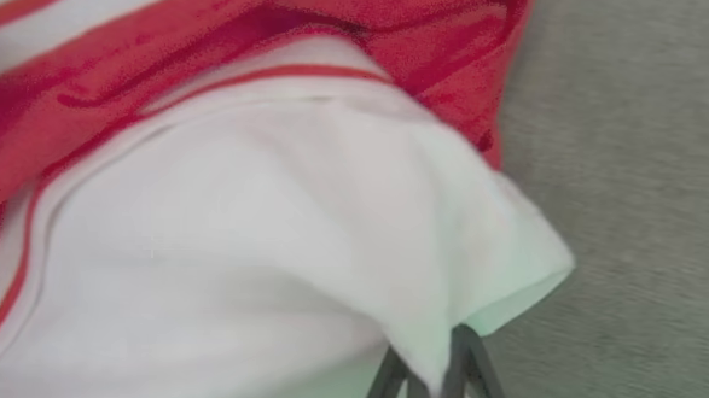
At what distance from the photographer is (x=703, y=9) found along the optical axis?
168 millimetres

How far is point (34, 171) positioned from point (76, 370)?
1.78 inches

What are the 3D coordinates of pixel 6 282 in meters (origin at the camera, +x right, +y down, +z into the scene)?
(-0.075, 0.019, 0.138)

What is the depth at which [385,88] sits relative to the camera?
130 mm

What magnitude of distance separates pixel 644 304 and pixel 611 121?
0.170 feet

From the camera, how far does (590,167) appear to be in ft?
0.527

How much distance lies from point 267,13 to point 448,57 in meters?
0.045

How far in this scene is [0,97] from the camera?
13.7cm

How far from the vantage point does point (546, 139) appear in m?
0.166

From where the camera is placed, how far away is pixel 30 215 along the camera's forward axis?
13.9 cm

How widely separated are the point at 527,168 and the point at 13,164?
0.407ft

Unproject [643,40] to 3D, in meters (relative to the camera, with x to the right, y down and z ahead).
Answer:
(0.084, -0.046, 0.168)

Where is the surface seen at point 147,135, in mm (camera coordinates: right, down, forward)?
(-44, -13, 135)

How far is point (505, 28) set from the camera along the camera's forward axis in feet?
0.516

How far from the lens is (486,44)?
0.155m

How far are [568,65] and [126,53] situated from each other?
116 millimetres

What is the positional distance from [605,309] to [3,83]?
15.0 centimetres

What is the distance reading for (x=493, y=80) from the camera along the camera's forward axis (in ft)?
0.513

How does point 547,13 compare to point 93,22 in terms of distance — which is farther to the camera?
point 547,13
